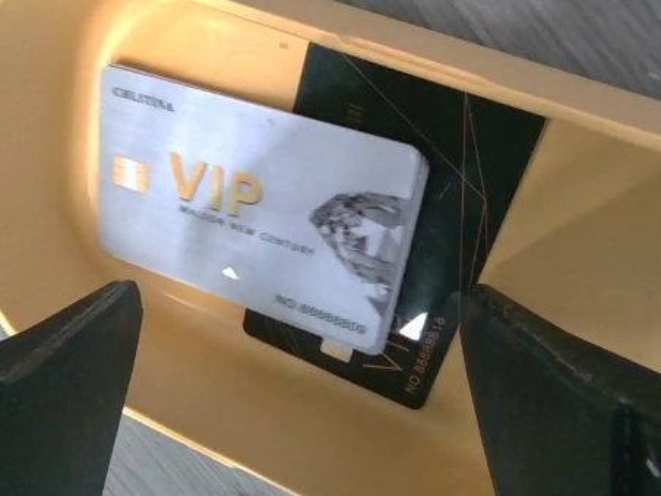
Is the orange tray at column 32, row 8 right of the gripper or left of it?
left
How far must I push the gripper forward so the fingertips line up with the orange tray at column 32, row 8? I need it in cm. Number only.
3.8
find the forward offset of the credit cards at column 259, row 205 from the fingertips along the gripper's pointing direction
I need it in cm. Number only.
2.0
